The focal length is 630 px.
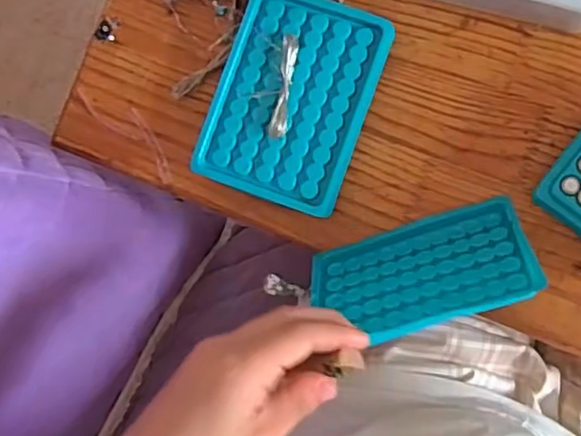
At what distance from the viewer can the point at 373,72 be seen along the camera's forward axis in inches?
15.53

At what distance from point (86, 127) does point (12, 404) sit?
187mm

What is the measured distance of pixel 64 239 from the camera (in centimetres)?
40.6

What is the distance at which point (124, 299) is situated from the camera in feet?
1.577

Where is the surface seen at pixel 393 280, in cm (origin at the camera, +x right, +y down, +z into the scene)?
(6.3, 3.6, 37.1)

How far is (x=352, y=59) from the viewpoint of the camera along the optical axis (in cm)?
39.4

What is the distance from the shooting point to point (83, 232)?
41.9cm

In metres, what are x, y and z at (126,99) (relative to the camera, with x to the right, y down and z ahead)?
(-0.112, -0.085, 0.457)

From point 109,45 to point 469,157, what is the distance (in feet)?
0.860

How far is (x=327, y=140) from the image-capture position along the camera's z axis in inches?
15.70

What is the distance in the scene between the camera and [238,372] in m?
0.298

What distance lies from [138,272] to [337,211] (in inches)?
6.40

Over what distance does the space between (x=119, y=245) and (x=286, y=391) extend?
7.57 inches

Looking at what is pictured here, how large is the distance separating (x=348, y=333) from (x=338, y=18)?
0.665 ft

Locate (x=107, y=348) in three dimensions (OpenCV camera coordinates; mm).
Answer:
(-131, 95, 495)

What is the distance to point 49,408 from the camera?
467mm

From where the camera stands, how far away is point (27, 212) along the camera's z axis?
1.238ft
